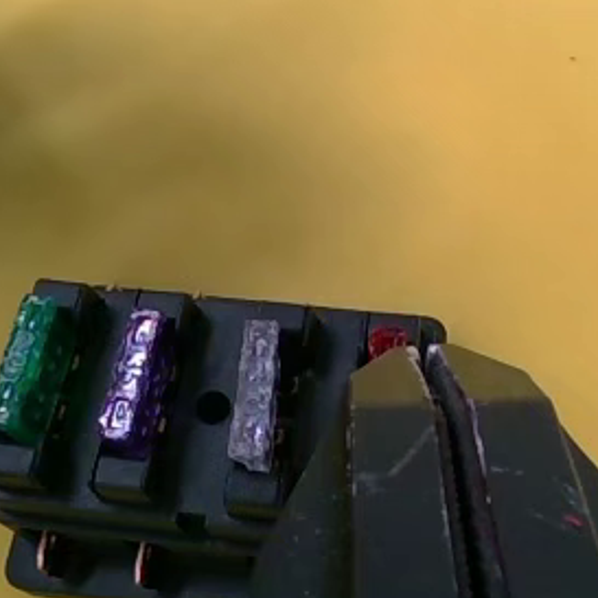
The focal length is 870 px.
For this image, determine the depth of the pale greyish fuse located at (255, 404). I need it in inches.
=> 4.9 in.
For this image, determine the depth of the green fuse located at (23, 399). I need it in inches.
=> 4.9 in.
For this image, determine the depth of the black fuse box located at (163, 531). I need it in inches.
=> 5.0 in.
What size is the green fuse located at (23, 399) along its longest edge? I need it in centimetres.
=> 2.1 cm.
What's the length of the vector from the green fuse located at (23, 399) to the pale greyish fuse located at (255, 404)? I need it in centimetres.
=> 3.3 cm.
